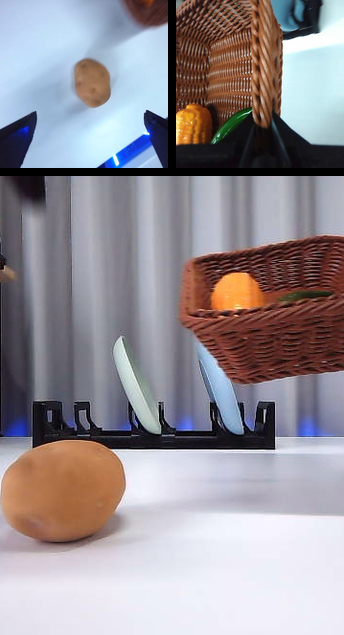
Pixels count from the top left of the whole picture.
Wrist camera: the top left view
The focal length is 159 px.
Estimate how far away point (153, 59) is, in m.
0.330
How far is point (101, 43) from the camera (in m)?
0.335
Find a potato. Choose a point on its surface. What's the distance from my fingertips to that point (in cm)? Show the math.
Where the fingertips would meet: at (91, 116), depth ≈ 13.3 cm
Potato: at (92, 82), depth ≈ 25.9 cm
Ahead = object depth − fingertip depth = 25.9 − 13.3 = 12.6 cm
Right of the fingertips ≈ 0.2 cm
Down from the fingertips ≈ -3.0 cm
Total distance = √(ahead² + right² + down²) = √(12.6² + 0.2² + (-3.0)²) = 13.0 cm
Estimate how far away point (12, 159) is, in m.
0.070
